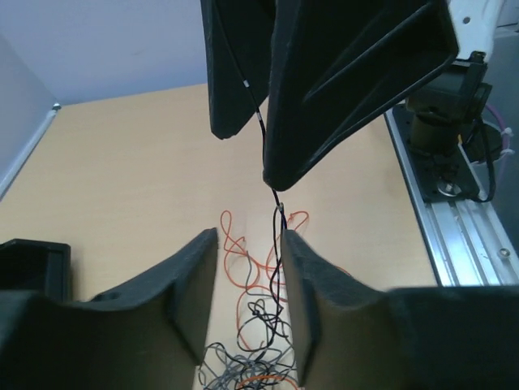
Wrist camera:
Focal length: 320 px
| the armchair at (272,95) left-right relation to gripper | can't see any armchair |
| camera range to the black bin | 43.8 centimetres |
